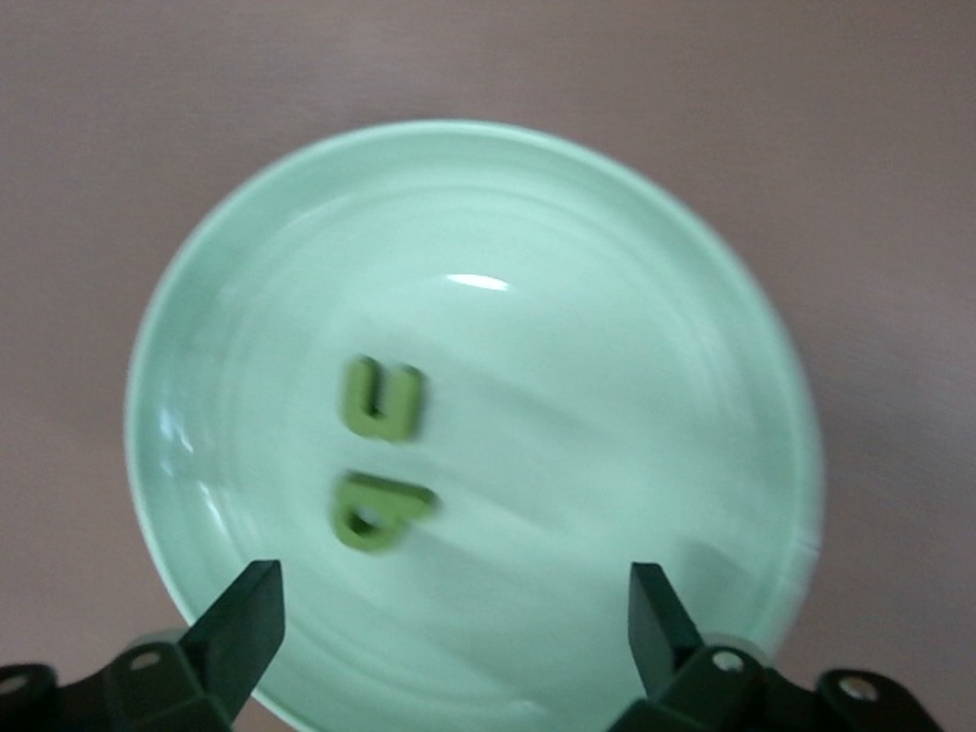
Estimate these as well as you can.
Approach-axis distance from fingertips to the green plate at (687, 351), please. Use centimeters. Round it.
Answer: around 1 centimeter
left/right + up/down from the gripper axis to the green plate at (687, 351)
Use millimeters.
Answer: right by 66 millimeters, then up by 68 millimeters
